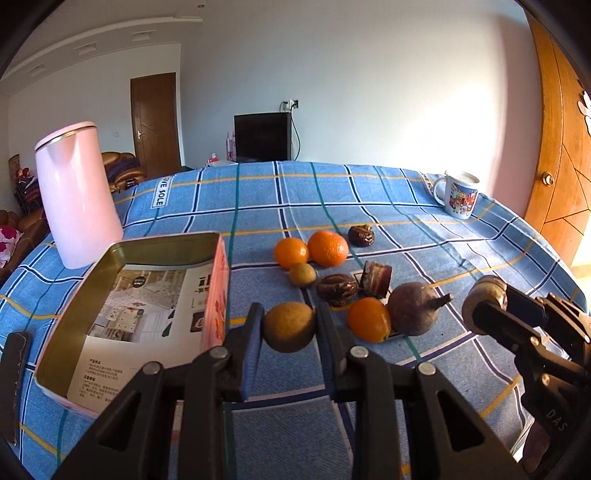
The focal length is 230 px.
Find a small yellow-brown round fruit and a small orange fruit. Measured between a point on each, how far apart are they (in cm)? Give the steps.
Small yellow-brown round fruit: pixel (289, 327), depth ~ 10.3 cm
Small orange fruit: pixel (368, 319), depth ~ 16.6 cm
Offset across the image ~ 6.6 cm
Depth offset = 16.6 - 10.3 = 6.3 cm
Straight-line distance = sqrt(offset across the image**2 + depth offset**2) = sqrt(6.6**2 + 6.3**2) = 9.1 cm
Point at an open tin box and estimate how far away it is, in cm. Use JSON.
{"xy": [218, 258], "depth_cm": 20.3}
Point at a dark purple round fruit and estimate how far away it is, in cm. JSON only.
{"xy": [416, 308], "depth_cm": 15.4}
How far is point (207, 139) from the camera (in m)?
2.825
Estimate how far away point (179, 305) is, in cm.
20.1
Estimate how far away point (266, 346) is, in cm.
17.1
